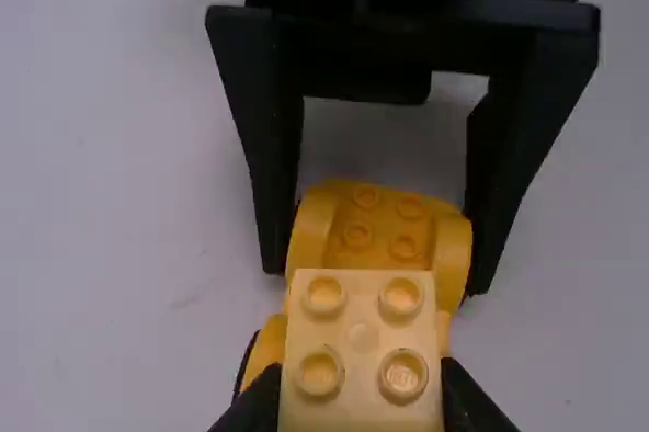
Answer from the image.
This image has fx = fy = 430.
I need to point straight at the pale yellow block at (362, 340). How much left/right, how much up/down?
left 0.0cm, then up 1.4cm
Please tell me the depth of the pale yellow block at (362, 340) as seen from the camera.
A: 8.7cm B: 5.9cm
A
